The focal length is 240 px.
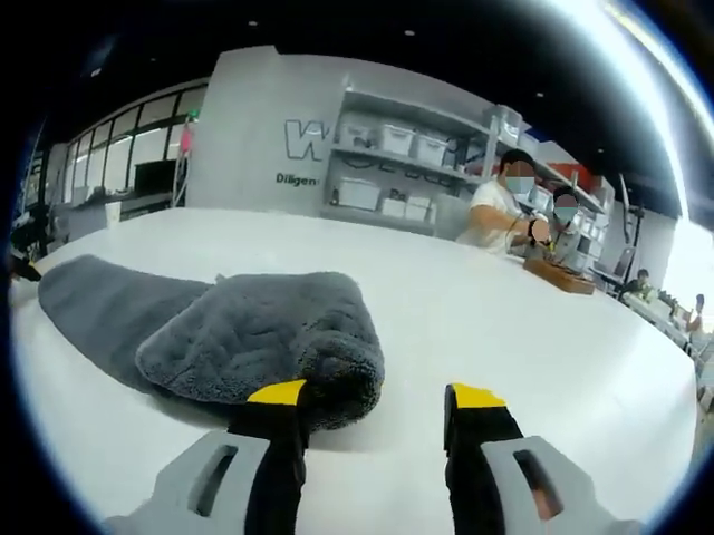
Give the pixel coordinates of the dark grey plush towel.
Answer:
(263,346)

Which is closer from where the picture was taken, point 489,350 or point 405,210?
point 489,350

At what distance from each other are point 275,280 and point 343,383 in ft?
0.499

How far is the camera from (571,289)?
643 mm

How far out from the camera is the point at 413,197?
229.8 centimetres

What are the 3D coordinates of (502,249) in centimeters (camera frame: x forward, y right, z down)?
(115.8, 72.9, -16.3)

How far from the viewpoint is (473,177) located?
1.999m

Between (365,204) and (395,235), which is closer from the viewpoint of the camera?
(395,235)

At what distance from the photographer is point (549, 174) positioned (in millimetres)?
2183

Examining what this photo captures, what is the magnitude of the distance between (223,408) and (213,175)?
2.828 meters

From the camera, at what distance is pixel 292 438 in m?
0.065

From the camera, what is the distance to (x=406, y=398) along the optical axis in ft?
0.552

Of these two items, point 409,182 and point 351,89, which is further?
point 409,182

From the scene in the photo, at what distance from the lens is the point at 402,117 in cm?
213.4

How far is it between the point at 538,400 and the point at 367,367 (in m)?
0.199

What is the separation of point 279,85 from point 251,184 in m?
1.240

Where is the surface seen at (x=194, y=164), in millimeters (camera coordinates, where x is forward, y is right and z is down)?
(1899, -2002, -1303)

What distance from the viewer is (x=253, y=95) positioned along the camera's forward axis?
5.924 feet
